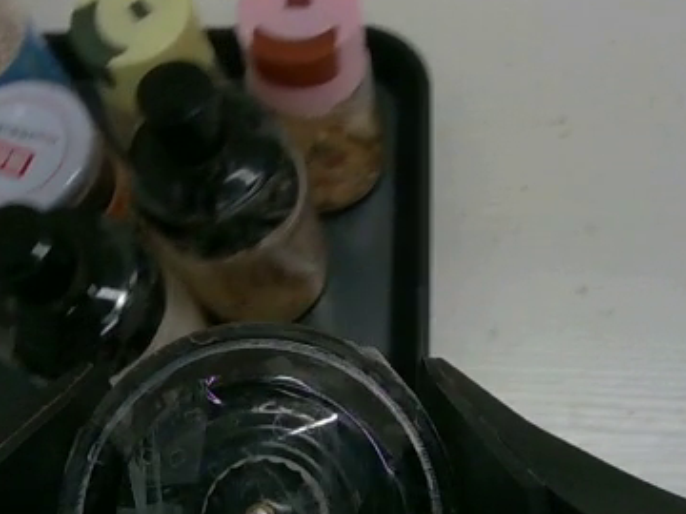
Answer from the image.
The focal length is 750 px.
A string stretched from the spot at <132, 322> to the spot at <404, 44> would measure 0.204 metres.
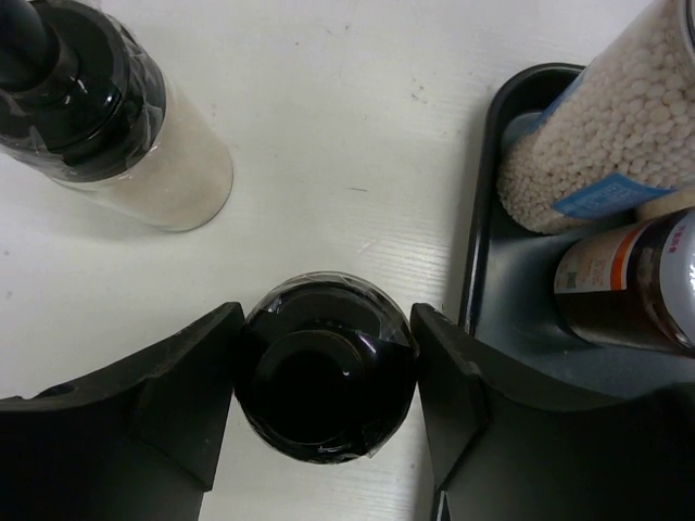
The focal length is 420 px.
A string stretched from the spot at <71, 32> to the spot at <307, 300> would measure 0.112 metres.
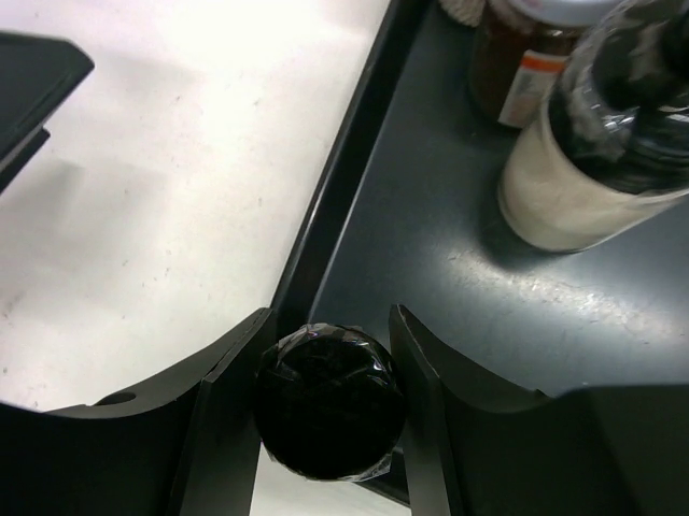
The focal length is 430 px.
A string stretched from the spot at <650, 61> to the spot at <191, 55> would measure 0.261 metres.
